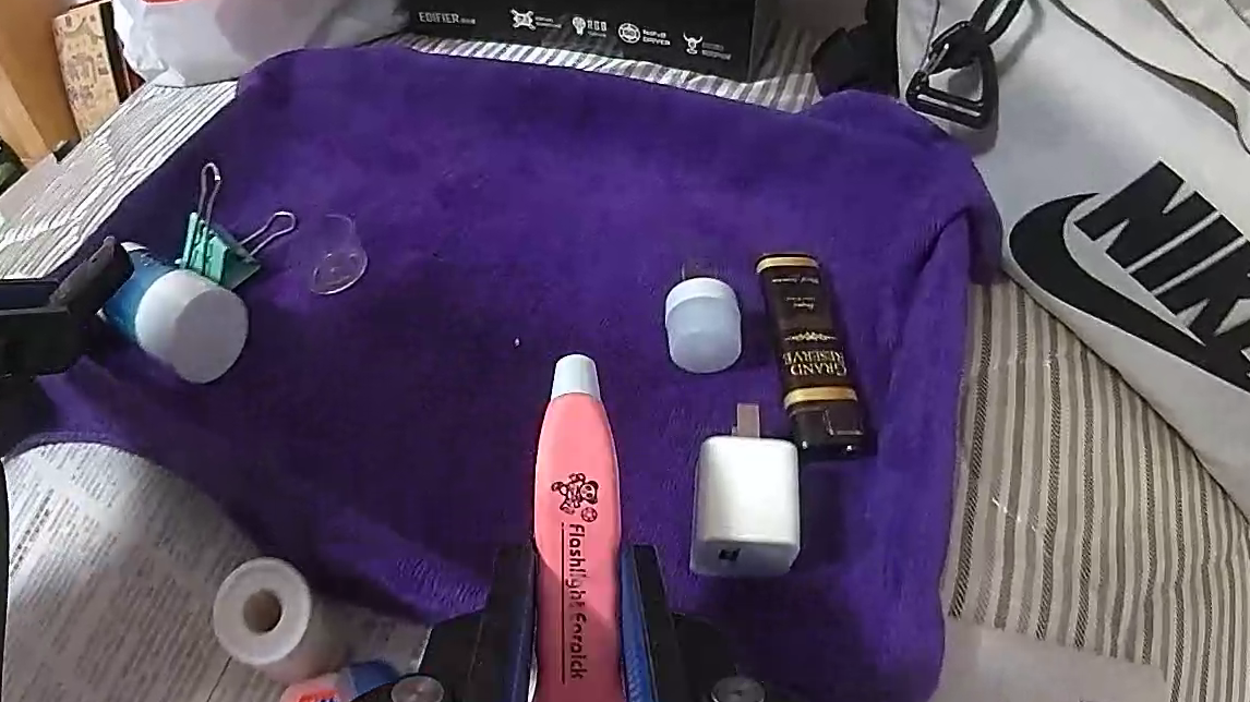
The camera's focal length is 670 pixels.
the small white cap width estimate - 24 mm
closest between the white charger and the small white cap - the white charger
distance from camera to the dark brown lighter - 200 mm
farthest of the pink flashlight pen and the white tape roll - the white tape roll
